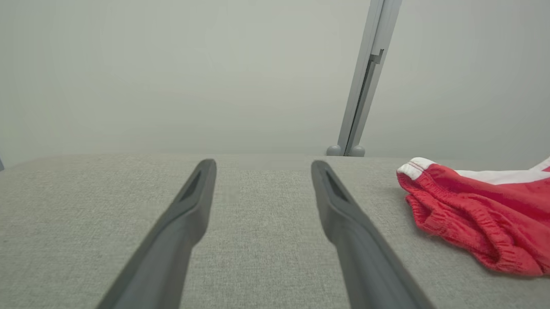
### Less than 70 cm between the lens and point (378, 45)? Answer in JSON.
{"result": true}

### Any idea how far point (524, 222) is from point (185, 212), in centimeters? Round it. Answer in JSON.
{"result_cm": 29}

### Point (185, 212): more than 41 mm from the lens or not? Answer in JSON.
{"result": true}

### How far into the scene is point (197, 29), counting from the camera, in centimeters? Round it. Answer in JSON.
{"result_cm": 54}

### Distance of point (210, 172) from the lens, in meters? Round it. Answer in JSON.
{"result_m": 0.10}

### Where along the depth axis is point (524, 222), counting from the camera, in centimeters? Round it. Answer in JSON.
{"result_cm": 22}

